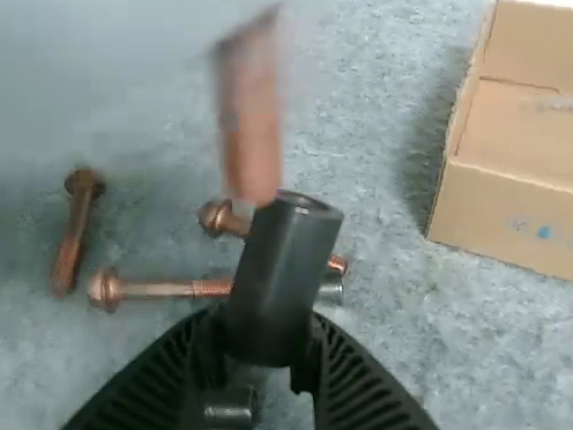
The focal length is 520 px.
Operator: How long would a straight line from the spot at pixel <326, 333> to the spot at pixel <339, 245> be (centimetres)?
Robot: Approximately 13.9 cm.
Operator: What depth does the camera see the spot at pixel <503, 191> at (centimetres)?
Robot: Roughly 21.1 cm.
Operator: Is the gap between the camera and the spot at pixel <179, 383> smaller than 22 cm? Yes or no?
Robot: Yes
